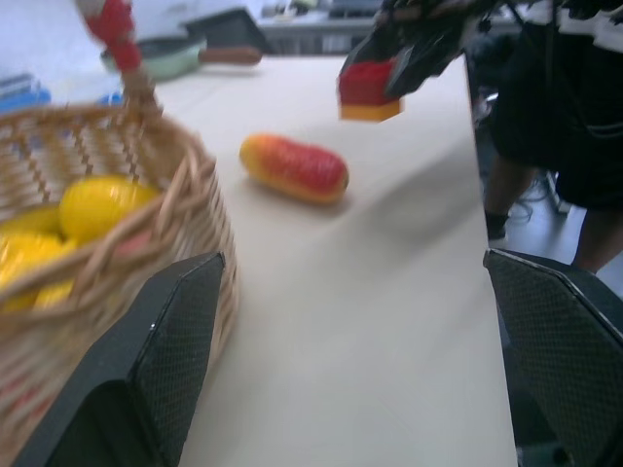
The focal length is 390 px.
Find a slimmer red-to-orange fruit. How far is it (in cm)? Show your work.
Location: (294, 168)
Opposite edges: (284, 195), (301, 142)
Size in the image = sqrt((301 - 284)^2 + (195 - 142)^2) = 56 px
Actual size ≈ 4.8 cm
Distance from the camera = focal length * actual size / size in the image = 390 * 4.8 / 56 = 33.4 cm
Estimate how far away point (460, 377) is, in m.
0.191
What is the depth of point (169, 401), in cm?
6.5
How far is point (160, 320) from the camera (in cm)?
6.5
